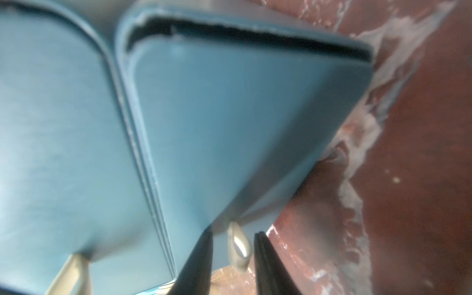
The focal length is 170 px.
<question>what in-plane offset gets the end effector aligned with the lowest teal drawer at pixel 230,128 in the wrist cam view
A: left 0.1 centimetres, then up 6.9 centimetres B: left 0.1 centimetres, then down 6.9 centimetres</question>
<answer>A</answer>
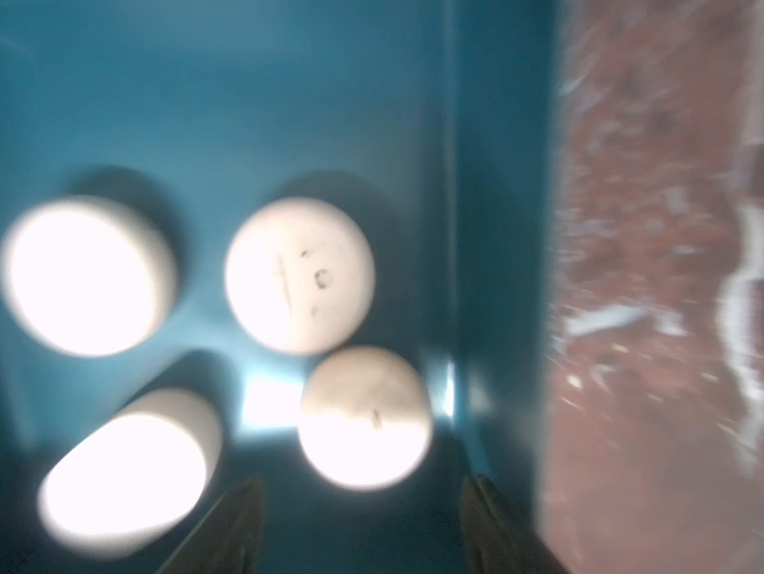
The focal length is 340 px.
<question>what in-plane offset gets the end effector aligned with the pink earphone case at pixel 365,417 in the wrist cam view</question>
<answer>Right 0.1 centimetres, then up 0.0 centimetres</answer>
